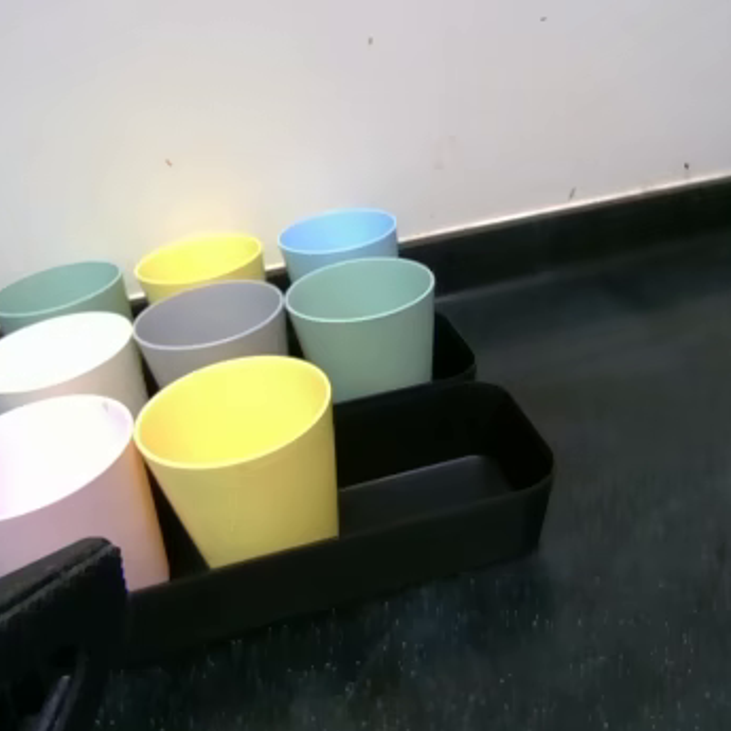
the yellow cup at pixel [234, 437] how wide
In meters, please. 0.064m
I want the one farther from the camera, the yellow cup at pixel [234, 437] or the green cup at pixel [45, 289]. the green cup
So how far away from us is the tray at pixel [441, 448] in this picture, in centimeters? 34.8cm
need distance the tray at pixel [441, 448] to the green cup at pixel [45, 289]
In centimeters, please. 26.8cm
